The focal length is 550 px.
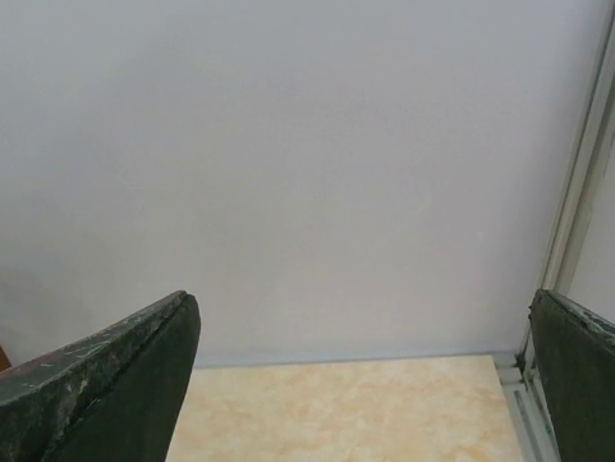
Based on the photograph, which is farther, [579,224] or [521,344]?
[521,344]

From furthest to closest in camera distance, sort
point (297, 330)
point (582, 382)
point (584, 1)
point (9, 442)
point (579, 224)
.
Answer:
point (297, 330) > point (579, 224) > point (584, 1) > point (582, 382) > point (9, 442)

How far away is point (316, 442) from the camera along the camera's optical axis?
2.371 feet

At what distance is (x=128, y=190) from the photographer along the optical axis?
677 mm

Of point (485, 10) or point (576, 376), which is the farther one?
point (485, 10)

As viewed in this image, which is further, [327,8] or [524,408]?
[524,408]

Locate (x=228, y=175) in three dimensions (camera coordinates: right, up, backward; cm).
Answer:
(-9.0, 6.4, -66.3)

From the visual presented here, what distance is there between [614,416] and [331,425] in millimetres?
686

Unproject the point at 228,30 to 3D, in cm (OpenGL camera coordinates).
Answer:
(-7.8, 20.1, -56.5)

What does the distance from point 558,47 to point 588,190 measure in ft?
0.563

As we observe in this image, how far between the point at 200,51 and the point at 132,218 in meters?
0.230

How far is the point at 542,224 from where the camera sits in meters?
0.691

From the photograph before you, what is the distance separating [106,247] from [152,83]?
0.232 metres

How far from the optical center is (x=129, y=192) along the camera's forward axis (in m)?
0.680

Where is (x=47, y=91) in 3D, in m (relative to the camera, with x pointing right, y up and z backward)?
(-0.267, 0.146, -0.610)

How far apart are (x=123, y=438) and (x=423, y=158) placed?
1.881 ft

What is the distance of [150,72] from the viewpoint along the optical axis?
595 millimetres

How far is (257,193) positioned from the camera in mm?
675

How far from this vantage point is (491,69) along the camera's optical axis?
1.888 ft

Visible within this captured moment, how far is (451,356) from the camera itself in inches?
32.24

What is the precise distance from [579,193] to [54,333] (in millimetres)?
724

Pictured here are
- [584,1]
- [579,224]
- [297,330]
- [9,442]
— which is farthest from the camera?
[297,330]

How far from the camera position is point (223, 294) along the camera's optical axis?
0.769m
